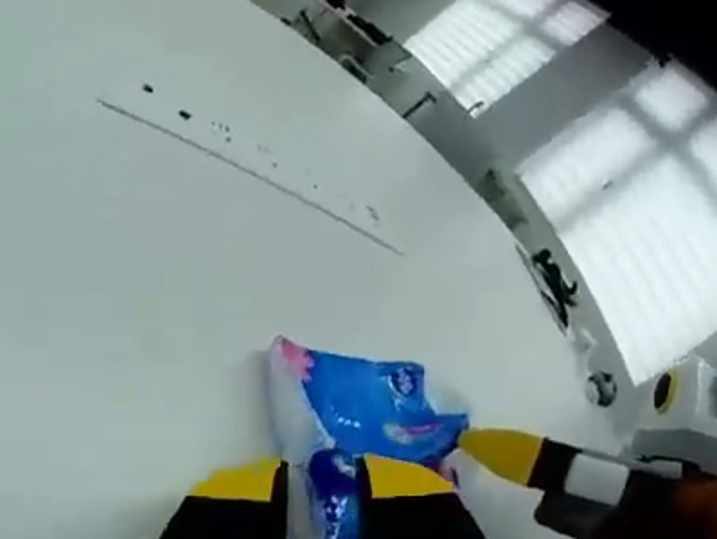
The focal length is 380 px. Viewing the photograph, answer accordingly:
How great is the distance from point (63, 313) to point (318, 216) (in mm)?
204

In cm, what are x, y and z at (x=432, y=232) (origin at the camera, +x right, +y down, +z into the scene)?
(9.8, -4.9, 49.6)

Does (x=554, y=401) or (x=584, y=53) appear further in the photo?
(x=584, y=53)

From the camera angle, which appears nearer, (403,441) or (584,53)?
(403,441)

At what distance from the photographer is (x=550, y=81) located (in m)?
2.620

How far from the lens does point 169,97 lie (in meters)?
0.225

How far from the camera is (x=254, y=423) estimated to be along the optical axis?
14.4cm

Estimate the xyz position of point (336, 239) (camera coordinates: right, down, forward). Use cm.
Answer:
(-1.6, -2.3, 28.8)

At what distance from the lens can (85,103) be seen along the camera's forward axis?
0.161 meters

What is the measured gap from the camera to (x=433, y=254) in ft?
1.474

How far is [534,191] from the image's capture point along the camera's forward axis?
99.53 inches

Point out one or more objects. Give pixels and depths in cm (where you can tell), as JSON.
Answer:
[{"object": "long pale strip", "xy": [247, 160], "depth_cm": 25.3}, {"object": "white table", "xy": [4, 277], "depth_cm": 9.0}, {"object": "blue printed packet", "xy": [354, 430]}]

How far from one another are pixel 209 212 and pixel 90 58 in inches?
5.95

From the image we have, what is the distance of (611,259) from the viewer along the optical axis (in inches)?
80.64

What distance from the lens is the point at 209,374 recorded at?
14.1 centimetres

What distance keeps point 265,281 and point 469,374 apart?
228 millimetres

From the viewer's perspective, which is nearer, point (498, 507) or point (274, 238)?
point (274, 238)

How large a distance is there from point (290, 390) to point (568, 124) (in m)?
3.061
